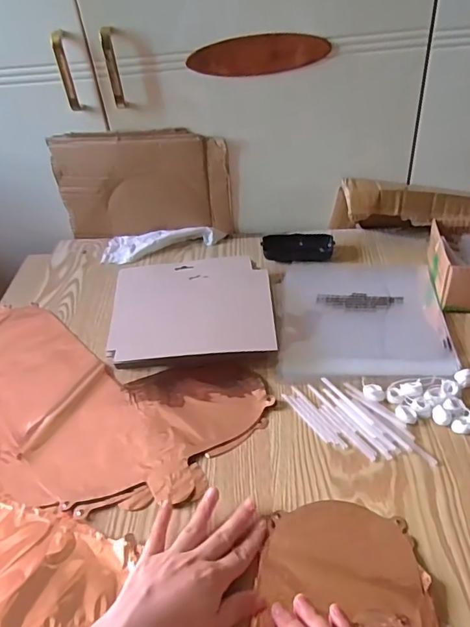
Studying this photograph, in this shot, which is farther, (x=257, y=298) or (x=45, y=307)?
(x=45, y=307)

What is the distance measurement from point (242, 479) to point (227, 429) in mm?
62

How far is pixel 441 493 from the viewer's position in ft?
1.488

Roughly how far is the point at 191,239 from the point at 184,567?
562 millimetres

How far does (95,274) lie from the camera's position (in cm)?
77.9

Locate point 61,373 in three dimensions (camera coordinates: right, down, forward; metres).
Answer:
(-0.221, 0.076, 0.612)

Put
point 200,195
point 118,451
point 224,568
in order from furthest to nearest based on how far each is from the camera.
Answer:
point 200,195
point 118,451
point 224,568

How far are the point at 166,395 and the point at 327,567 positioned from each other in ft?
0.848

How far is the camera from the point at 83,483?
0.488m

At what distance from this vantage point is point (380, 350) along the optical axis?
59.8 centimetres

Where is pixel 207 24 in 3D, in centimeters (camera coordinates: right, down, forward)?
(-7.5, -78.4, 130.6)

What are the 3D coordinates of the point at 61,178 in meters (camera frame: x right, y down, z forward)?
(-0.284, -0.222, 0.791)

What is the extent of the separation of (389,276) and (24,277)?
579 mm

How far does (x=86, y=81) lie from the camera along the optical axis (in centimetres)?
69.7

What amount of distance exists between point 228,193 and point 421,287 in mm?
340

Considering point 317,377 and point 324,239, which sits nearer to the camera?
point 317,377

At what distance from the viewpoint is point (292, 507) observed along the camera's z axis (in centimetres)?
45.4

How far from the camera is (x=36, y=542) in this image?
0.446 m

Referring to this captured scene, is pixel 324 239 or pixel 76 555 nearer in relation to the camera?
pixel 76 555

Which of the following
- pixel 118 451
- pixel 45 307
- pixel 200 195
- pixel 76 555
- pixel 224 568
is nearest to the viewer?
pixel 224 568

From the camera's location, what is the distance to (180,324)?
0.626m

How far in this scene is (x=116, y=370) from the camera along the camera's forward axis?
2.007 feet

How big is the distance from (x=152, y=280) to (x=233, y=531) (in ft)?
1.233
